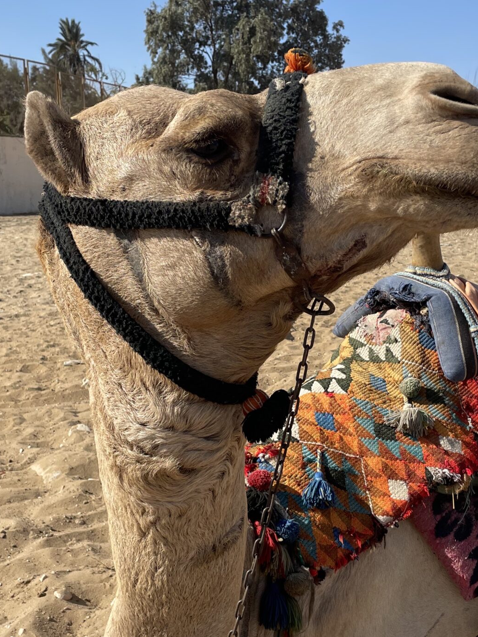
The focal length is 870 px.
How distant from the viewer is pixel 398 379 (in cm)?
252

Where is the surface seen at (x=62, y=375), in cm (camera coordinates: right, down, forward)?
(-134, 44, 666)

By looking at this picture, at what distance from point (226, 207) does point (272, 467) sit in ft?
3.73

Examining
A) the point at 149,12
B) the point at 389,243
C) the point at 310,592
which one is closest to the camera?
the point at 389,243

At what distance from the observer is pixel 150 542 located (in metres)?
1.80

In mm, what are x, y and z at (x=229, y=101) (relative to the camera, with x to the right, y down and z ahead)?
(-17, -406, 1659)

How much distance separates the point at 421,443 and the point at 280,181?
3.57ft

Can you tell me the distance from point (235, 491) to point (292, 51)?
0.93 metres

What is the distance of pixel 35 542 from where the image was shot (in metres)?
4.03

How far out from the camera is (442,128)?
4.87ft

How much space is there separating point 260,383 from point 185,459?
4286 mm

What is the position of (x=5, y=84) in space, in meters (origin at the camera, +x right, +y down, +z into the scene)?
(-6.80, -6.82, 26.10)

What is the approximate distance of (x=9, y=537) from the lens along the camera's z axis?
160 inches

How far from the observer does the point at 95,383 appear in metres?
1.79

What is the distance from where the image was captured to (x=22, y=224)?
20.4m

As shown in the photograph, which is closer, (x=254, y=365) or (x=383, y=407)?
(x=254, y=365)

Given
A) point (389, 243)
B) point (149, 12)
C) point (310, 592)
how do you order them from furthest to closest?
point (149, 12) → point (310, 592) → point (389, 243)

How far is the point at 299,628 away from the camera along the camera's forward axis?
6.94 ft

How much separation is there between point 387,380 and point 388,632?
0.71m

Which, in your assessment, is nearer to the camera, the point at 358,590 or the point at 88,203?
the point at 88,203

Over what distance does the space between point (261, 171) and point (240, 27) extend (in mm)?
37741

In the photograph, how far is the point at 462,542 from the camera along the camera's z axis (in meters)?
2.37

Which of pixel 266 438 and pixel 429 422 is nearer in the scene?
pixel 266 438
